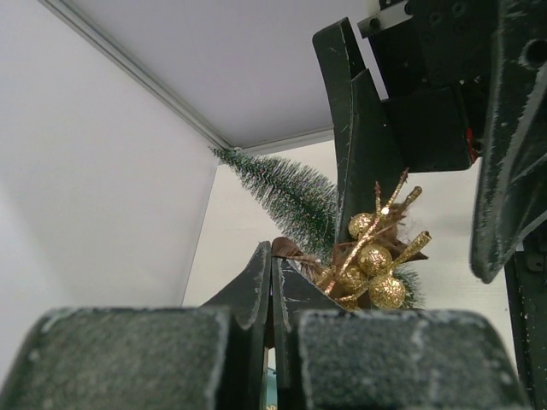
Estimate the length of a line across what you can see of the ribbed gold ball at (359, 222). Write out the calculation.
Actual size ≈ 1.5 cm
Edges: (351, 235), (367, 212)
Size in the image = √((367 − 351)² + (235 − 212)²) = 28 px
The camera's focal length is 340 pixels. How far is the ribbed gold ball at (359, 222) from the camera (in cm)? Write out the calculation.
Depth = focal length × actual size ÷ size in the image = 340 × 1.5 ÷ 28 = 18.2 cm
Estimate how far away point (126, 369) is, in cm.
3.0
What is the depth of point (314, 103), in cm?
84.1
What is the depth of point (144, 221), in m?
0.815
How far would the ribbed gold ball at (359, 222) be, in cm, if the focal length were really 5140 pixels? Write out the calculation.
Depth = focal length × actual size ÷ size in the image = 5140 × 1.5 ÷ 28 = 275.4 cm
